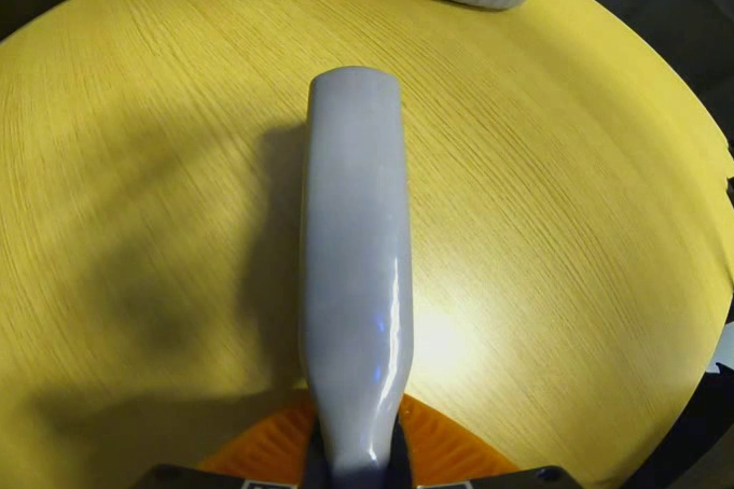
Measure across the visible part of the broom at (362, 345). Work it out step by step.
True size ~ 3.1 cm
Edge pixels: (303, 345), (413, 345)
Apparent size = 413 - 303 = 110 px
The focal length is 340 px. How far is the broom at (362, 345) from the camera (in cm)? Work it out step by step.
Depth = focal length * true size / apparent size = 340 * 3.1 / 110 = 9.6 cm
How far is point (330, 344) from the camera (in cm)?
9.0
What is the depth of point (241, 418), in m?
0.122
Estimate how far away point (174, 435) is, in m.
0.114
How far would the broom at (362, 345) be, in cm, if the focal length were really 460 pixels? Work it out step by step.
Depth = focal length * true size / apparent size = 460 * 3.1 / 110 = 13.0 cm
